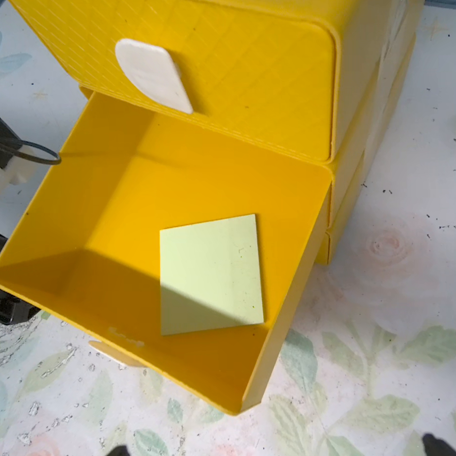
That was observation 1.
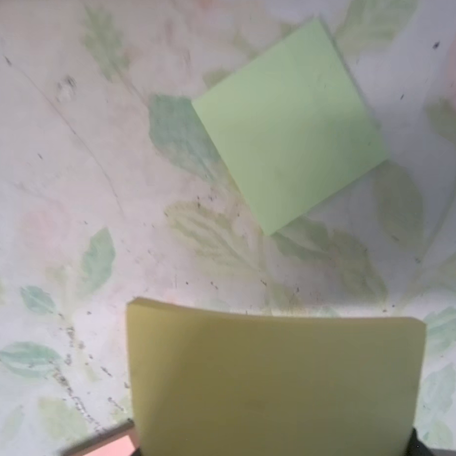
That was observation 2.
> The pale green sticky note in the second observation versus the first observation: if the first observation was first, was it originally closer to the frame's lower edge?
Yes
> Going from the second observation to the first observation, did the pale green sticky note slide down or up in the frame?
Down
